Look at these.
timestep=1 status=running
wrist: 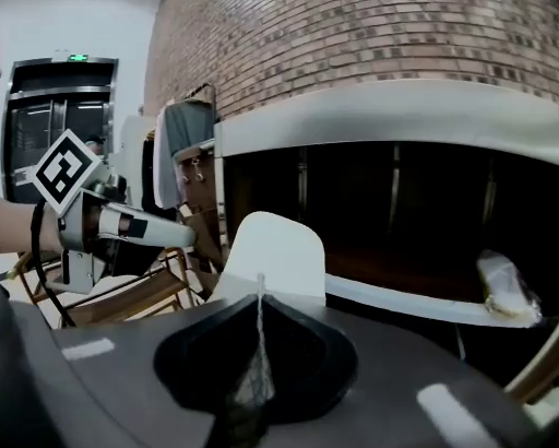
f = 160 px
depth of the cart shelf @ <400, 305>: 222 mm.
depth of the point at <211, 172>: 396 mm.
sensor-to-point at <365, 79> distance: 497 mm.
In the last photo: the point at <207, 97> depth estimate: 752 mm.
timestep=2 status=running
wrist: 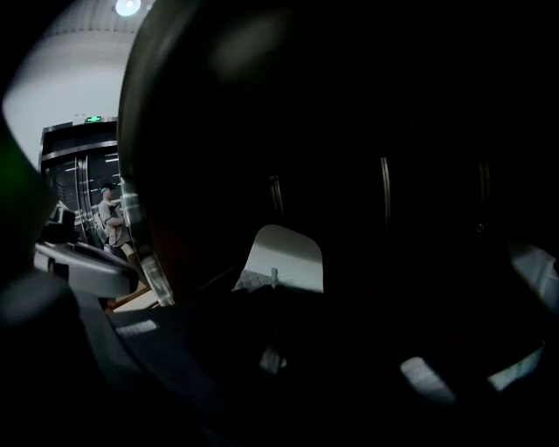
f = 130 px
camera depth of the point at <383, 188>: 297 mm.
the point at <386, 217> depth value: 309 mm.
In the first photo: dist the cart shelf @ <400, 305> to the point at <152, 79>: 3372 mm.
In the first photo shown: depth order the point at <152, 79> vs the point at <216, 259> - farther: The point at <152, 79>.
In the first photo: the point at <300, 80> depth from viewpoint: 634 mm.
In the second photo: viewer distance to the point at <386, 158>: 274 mm.
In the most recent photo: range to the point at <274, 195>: 493 mm.
